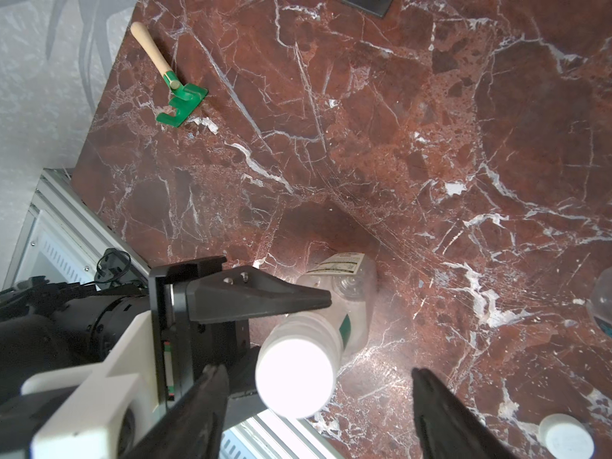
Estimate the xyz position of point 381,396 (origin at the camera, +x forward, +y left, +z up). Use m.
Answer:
(0.315, -0.095, -0.194)

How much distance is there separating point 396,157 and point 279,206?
0.16 meters

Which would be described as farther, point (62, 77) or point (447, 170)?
point (62, 77)

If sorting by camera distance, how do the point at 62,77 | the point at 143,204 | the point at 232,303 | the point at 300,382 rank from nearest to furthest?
the point at 300,382 < the point at 232,303 < the point at 143,204 < the point at 62,77

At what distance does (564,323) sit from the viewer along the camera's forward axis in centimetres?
25.1

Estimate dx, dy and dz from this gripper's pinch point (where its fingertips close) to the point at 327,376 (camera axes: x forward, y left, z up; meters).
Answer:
(0.024, -0.005, -0.012)

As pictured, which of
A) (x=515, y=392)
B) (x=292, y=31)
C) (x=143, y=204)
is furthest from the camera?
(x=143, y=204)

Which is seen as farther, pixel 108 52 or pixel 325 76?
pixel 108 52

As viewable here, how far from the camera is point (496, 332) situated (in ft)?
0.89

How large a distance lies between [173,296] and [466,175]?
296 millimetres

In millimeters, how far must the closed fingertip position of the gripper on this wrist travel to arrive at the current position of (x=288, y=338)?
31

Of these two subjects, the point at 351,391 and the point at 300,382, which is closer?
the point at 300,382

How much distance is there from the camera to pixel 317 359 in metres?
0.12

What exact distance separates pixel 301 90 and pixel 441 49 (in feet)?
0.55

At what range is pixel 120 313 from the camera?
18.8cm

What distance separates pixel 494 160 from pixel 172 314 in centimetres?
32.2

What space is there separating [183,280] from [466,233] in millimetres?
279

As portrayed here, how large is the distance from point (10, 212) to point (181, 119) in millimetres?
421

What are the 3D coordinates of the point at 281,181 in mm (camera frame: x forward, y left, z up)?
(351, 32, 60)

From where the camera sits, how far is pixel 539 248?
0.26 metres

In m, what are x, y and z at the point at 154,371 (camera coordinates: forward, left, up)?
(0.153, 0.088, -0.077)

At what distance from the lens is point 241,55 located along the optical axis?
1.199 ft

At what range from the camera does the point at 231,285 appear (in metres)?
0.16

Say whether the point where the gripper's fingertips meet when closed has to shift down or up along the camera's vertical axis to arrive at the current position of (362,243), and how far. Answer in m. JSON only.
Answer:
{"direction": "up", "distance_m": 0.035}

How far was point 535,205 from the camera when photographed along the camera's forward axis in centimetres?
25.6

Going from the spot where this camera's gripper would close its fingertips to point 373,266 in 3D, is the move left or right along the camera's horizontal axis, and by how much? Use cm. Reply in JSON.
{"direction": "right", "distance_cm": 7.4}

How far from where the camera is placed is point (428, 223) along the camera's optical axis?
0.29m
